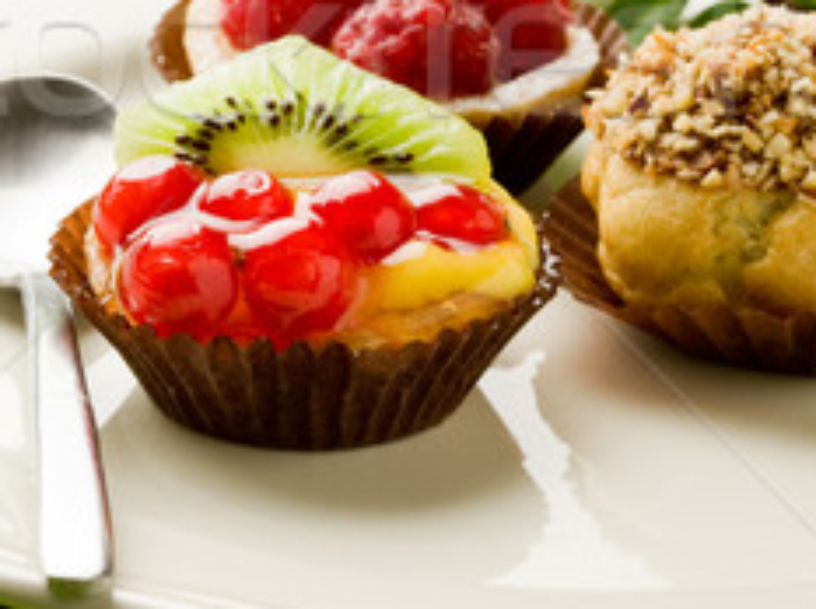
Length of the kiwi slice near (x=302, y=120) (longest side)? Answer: 3.8 centimetres
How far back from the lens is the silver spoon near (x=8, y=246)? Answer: 46.4 centimetres
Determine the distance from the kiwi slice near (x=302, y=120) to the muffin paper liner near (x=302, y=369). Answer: 3.6 centimetres
